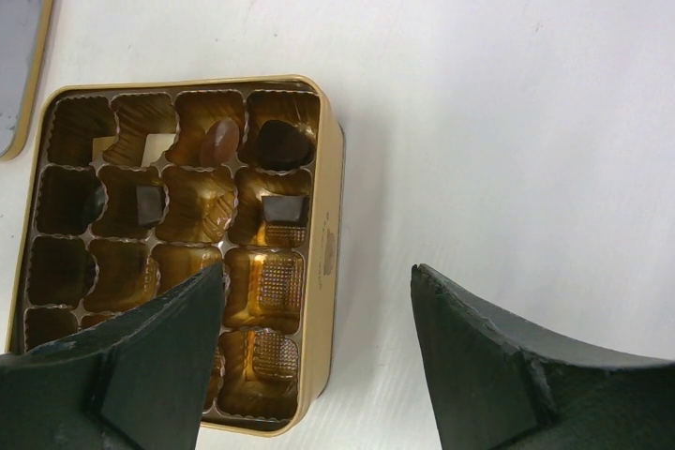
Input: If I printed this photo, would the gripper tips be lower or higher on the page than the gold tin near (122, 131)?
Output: lower
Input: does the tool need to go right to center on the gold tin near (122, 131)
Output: no
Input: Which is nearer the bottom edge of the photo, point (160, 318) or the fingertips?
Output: point (160, 318)
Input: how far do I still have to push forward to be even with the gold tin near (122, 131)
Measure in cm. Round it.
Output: 11 centimeters
